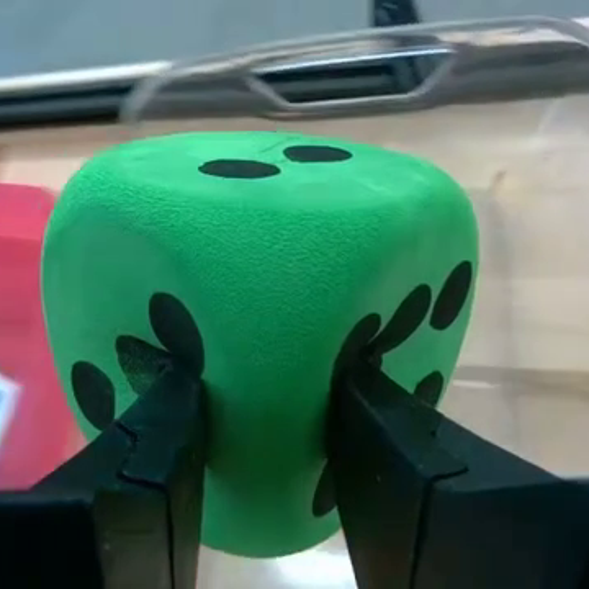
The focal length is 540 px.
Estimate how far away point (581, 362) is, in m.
0.244
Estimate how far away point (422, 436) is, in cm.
7.0
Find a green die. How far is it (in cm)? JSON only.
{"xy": [244, 242], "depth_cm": 8.6}
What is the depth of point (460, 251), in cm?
11.4
